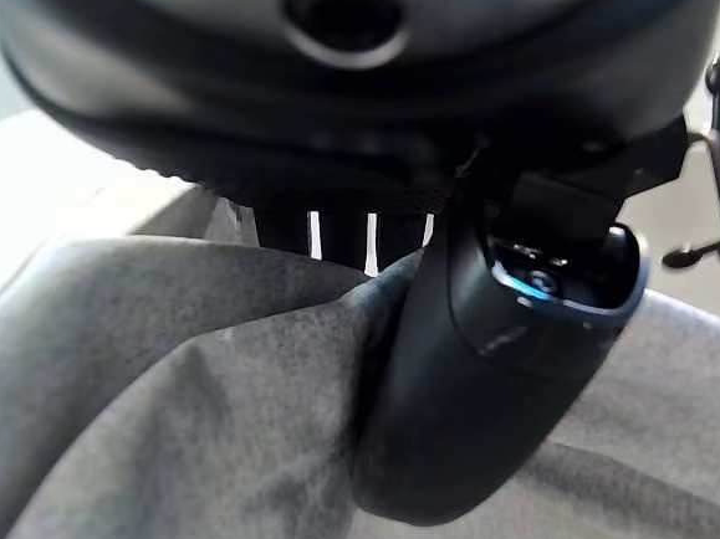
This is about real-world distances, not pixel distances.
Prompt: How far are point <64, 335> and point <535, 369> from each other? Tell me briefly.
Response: Between point <64, 335> and point <535, 369>, the distance is 8.8 cm.

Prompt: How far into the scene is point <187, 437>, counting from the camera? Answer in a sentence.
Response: Relative to the camera, point <187, 437> sits at a depth of 8.0 cm.

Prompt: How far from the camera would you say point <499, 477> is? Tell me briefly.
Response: The camera sees point <499, 477> at a depth of 7.3 cm.

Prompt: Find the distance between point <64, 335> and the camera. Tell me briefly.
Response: The range from the camera to point <64, 335> is 7.8 cm.

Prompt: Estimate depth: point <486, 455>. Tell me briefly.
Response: The distance from the camera to point <486, 455> is 7.0 cm.

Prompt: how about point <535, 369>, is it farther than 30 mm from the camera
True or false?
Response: true

